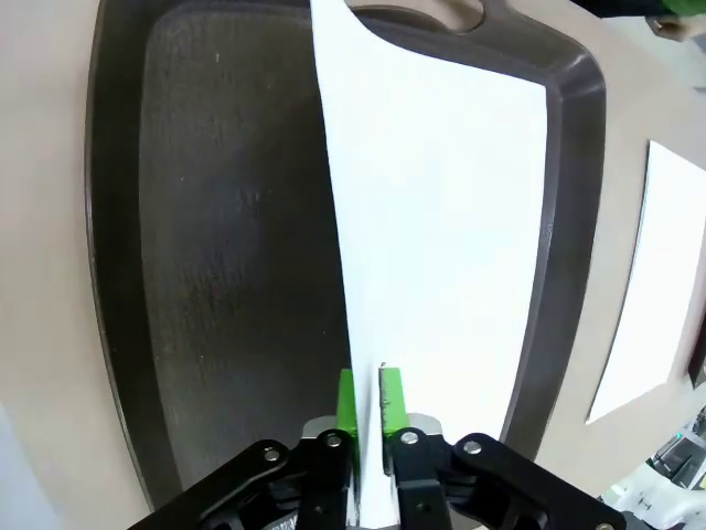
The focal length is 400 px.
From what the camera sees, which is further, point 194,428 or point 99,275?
point 194,428

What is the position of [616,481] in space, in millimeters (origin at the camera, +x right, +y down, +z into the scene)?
(432, 347, 484)

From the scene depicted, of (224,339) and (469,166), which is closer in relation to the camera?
(224,339)

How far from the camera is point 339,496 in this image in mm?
78

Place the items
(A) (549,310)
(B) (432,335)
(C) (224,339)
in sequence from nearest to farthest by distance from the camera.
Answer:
(C) (224,339)
(B) (432,335)
(A) (549,310)

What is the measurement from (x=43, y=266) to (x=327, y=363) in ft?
0.523

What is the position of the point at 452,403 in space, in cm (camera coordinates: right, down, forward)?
(7.0, 9.3, 26.1)

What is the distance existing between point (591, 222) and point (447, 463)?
0.212 m

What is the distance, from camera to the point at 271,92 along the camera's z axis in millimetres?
167

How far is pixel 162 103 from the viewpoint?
0.151 metres

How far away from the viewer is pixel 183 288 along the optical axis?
6.95 inches

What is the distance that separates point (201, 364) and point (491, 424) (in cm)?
22.2

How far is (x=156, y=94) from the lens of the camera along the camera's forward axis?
149 mm

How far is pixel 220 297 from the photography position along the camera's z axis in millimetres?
184

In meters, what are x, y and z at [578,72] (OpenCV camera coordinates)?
(0.147, -0.128, 0.207)

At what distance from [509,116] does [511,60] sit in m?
0.035

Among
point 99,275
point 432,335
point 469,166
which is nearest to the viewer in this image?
point 99,275

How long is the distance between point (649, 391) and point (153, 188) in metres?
0.592

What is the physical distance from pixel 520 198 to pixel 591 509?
0.200m

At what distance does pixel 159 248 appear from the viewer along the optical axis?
16.7cm

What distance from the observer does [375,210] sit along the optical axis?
0.655 ft

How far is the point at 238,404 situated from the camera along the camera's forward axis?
20.2cm

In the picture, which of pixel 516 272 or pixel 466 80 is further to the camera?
pixel 516 272
